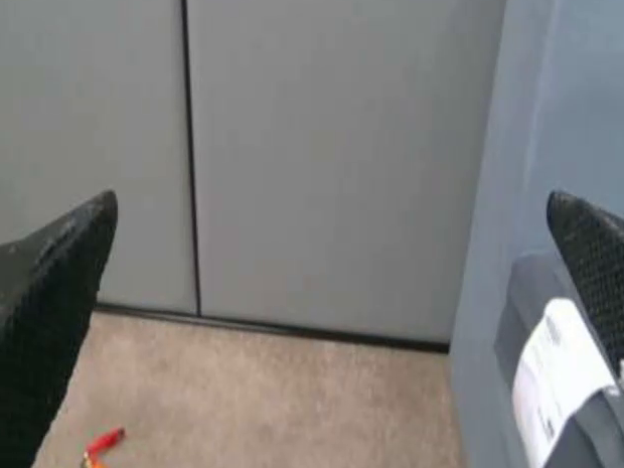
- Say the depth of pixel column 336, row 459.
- Roughly 69.4 centimetres.
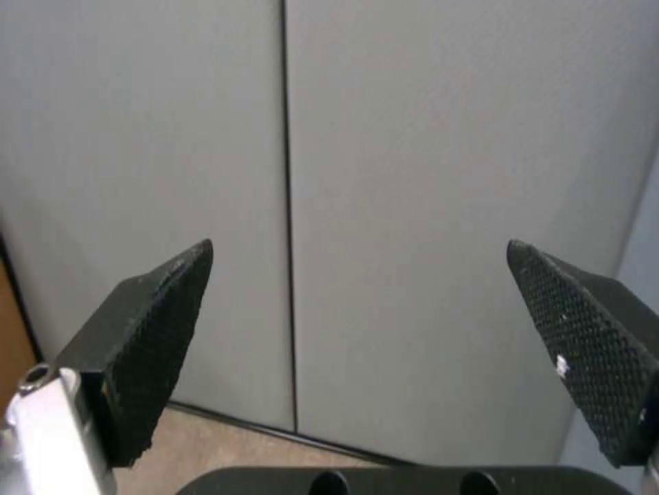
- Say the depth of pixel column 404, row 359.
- Roughly 47.2 centimetres.
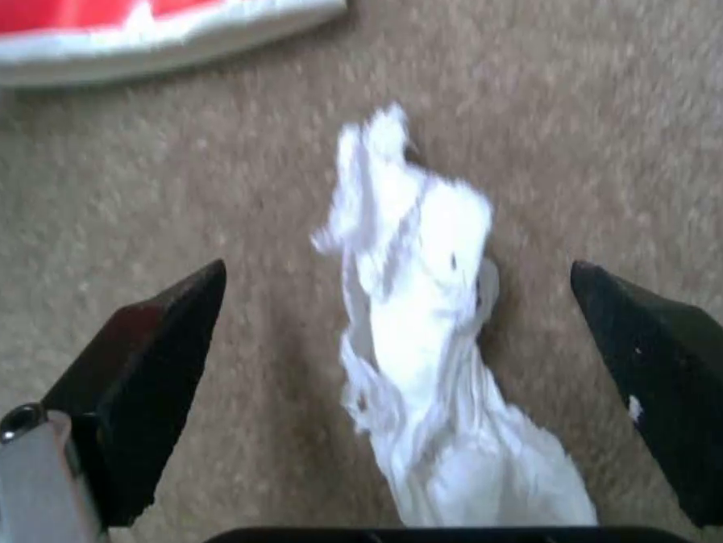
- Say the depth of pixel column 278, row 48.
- Roughly 17.7 centimetres.
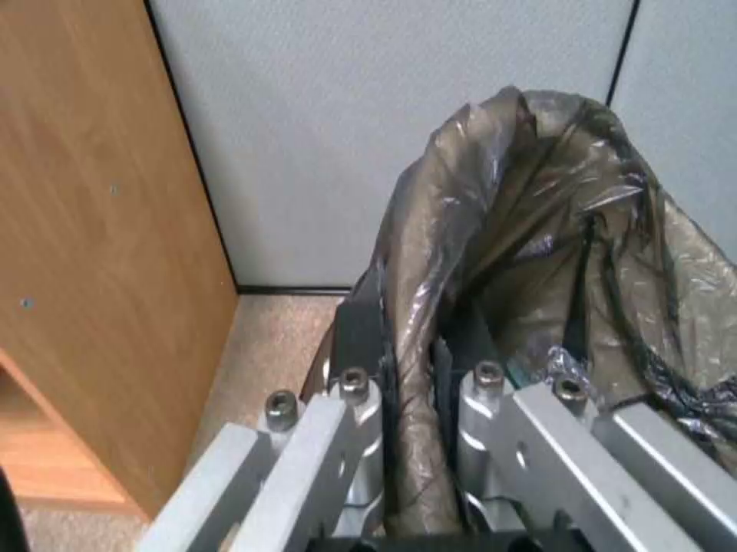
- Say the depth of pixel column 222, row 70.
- Roughly 46.5 centimetres.
